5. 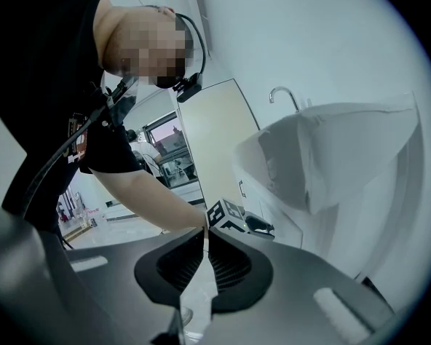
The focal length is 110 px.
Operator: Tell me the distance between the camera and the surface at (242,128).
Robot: Around 1.28 meters
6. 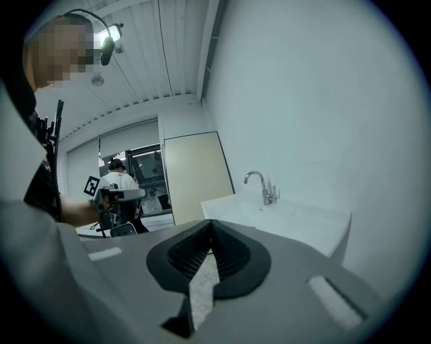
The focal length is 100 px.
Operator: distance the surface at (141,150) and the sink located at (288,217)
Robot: Around 2.71 meters
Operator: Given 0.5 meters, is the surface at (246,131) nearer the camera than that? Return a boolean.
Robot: False
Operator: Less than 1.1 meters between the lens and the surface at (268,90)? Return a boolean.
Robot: True
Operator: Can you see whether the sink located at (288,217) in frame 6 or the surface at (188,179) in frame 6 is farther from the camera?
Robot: The surface at (188,179) in frame 6
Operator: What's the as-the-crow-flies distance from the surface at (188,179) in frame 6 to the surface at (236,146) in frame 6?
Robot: Around 0.79 meters
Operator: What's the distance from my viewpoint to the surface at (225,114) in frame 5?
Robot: Around 1.31 meters
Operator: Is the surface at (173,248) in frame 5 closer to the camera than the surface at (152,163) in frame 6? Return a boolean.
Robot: True
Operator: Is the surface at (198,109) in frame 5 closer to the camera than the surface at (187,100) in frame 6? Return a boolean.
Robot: True
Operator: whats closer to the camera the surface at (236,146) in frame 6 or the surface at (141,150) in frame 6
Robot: The surface at (236,146) in frame 6
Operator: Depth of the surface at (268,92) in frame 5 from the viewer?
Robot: Around 0.77 meters
